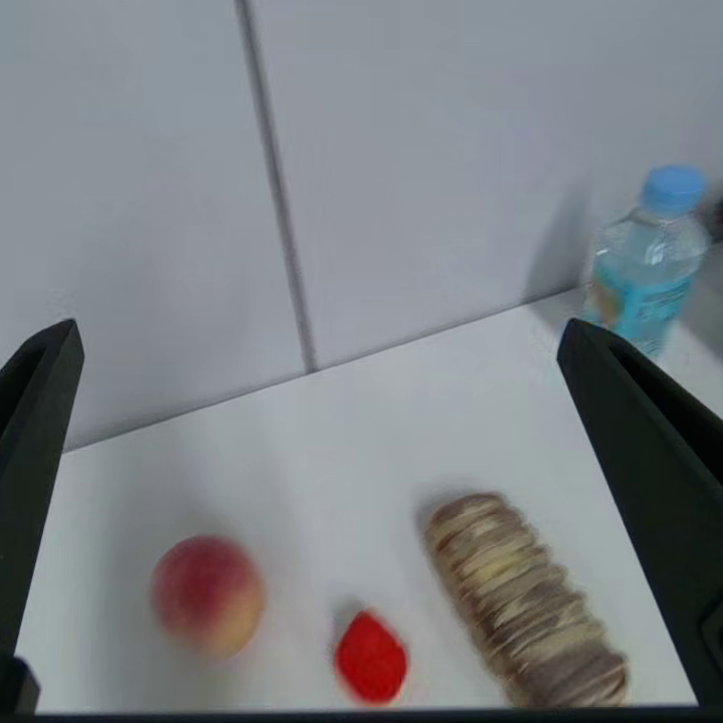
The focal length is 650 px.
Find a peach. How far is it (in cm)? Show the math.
Pixel: (206, 583)
Edges: (152, 575), (261, 611)
Span in the image = sqrt((261 - 152)**2 + (611 - 575)**2) = 115 px
True span ~ 7.4 cm
Depth = focal length * true span / span in the image = 650 * 7.4 / 115 = 41.8 cm
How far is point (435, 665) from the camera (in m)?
0.41
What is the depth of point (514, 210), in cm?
51.5
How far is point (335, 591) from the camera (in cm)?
45.4
